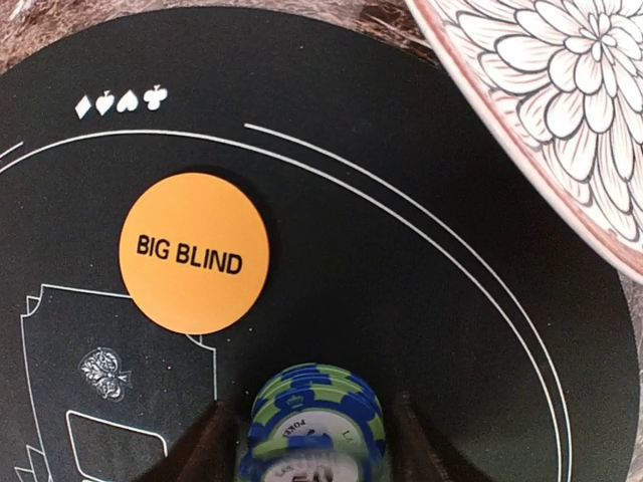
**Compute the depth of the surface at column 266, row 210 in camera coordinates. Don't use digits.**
ten centimetres

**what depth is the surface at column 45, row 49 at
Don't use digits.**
eleven centimetres

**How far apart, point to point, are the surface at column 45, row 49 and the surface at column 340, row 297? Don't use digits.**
sixteen centimetres

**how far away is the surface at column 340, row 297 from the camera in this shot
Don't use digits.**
ten centimetres

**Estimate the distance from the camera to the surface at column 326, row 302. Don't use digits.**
ten centimetres

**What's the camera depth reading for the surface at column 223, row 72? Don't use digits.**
ten centimetres

